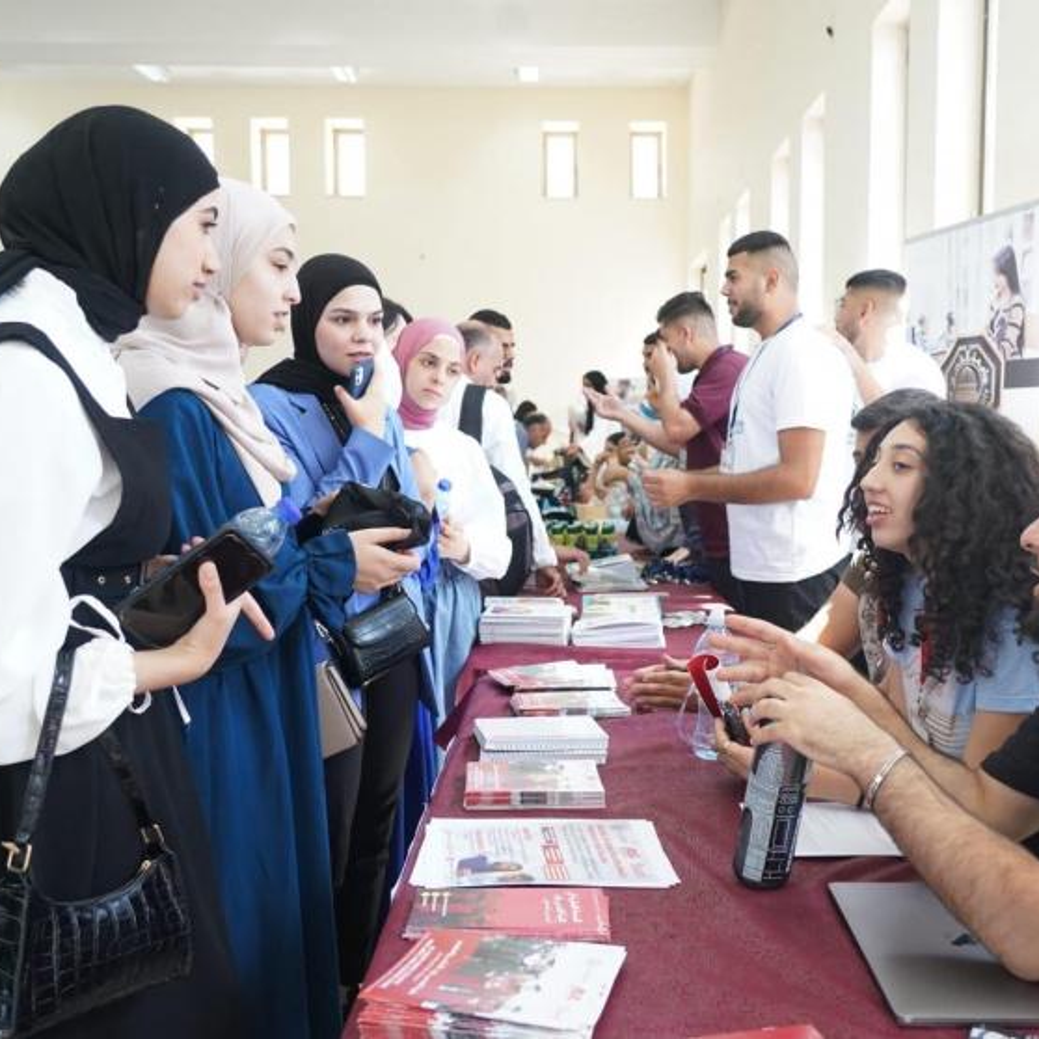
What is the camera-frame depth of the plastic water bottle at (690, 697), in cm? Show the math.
Edge pixels: (706, 602), (697, 758)
Physical size across the view: about 25.0 cm
Apparent size = sqrt((706 - 697)^2 + (758 - 602)^2) = 156 px
Focal length: about 1140 px
Distance = focal length * physical size / apparent size = 1140 * 25.0 / 156 = 182.7 cm
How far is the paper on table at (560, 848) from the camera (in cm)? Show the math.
Edge pixels: (416, 855), (667, 855)
Physical size across the view: about 30.8 cm
Apparent size = 667 - 416 = 251 px
Distance = focal length * physical size / apparent size = 1140 * 30.8 / 251 = 139.9 cm
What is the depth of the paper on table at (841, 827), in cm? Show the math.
Edge pixels: (794, 853), (900, 853)
Physical size across the view: about 14.0 cm
Apparent size = 900 - 794 = 106 px
Distance = focal length * physical size / apparent size = 1140 * 14.0 / 106 = 150.6 cm
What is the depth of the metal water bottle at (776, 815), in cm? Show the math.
Edge pixels: (783, 744), (757, 888)
Physical size across the view: about 16.9 cm
Apparent size = sqrt((783 - 757)^2 + (888 - 744)^2) = 146 px
Distance = focal length * physical size / apparent size = 1140 * 16.9 / 146 = 132.0 cm
